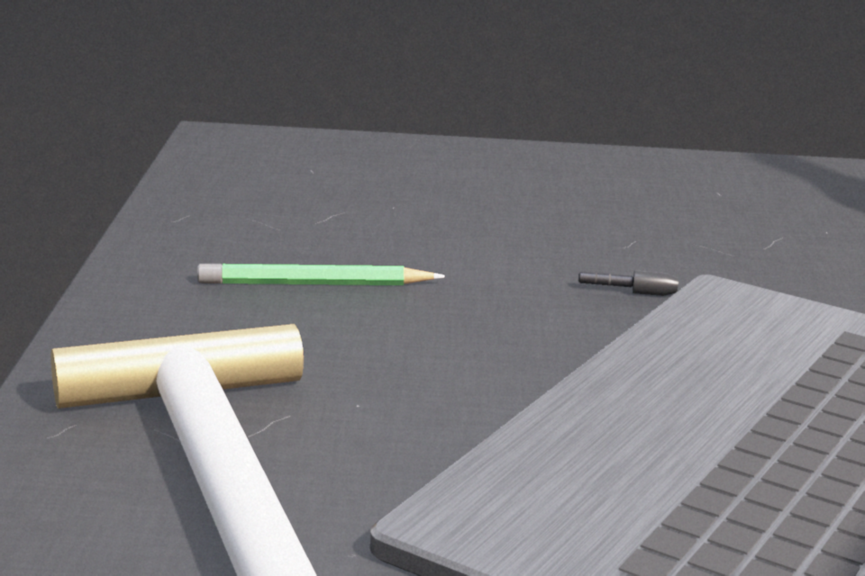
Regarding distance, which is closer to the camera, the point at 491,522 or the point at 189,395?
the point at 491,522

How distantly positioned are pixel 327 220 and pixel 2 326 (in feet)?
5.038

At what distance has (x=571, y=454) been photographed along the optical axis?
625 mm

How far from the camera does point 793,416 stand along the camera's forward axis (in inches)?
26.20

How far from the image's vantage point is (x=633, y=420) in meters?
0.656

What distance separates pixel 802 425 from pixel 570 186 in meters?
0.355

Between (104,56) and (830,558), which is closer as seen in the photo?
(830,558)

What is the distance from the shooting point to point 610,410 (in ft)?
2.179

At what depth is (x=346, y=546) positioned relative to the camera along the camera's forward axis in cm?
57.5

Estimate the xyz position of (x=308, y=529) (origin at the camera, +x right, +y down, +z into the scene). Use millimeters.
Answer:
(-48, 94, 585)

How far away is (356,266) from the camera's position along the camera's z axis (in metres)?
0.812

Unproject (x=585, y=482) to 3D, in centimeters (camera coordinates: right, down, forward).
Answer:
(6.2, 7.9, 60.5)

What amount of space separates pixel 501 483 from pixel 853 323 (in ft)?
0.846

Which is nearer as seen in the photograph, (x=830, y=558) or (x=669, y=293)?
(x=830, y=558)

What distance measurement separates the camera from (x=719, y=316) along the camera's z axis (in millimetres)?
767

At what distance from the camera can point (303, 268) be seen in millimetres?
806

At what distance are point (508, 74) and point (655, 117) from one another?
1.565 ft
